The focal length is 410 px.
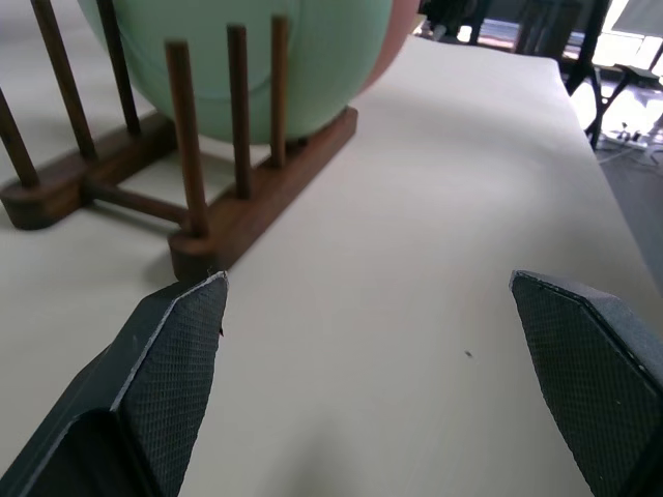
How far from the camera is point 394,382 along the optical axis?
0.152m

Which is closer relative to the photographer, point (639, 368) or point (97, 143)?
point (639, 368)

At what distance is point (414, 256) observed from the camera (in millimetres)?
213

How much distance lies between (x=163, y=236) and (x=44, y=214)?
5.8 centimetres

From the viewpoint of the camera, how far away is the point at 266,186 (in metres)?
0.216

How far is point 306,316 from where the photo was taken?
17.5 cm

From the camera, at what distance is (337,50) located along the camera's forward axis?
200 mm

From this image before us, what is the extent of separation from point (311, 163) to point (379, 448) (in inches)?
6.84

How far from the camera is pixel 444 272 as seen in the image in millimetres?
204

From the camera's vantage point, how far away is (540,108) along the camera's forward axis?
42.6 centimetres

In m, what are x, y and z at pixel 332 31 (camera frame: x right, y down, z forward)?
(0.001, -0.105, 0.193)

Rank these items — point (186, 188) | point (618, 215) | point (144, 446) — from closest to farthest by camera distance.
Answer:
point (144, 446) < point (186, 188) < point (618, 215)

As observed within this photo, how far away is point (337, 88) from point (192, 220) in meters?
0.106

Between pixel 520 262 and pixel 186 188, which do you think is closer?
pixel 186 188

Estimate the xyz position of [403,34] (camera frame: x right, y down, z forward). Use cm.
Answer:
(4.7, -14.1, 26.4)

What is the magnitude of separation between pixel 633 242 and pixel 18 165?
1.103 ft

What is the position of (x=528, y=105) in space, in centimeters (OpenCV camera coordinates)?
(20.9, -15.4, 42.8)

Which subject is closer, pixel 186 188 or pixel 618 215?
pixel 186 188

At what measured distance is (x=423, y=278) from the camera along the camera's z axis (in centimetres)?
20.0

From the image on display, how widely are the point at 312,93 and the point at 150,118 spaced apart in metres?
0.129

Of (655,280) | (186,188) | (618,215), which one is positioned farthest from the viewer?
(618,215)

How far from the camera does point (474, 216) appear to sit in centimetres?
24.8

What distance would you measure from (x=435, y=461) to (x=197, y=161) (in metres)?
0.136
